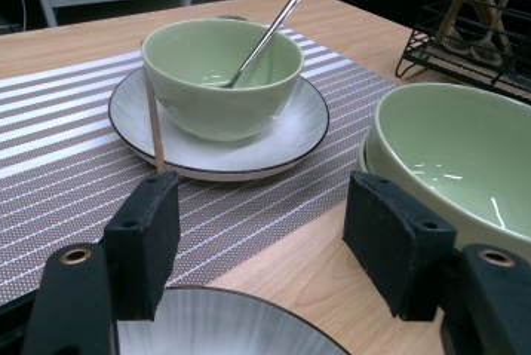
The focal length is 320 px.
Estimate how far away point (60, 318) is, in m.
0.051
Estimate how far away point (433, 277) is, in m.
0.069
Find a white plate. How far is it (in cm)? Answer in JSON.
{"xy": [249, 158], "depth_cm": 25.7}
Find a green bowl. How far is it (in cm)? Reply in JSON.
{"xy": [195, 51], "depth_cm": 28.5}
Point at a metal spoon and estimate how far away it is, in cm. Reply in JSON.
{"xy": [282, 17], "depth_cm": 27.1}
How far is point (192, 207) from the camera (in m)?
0.227
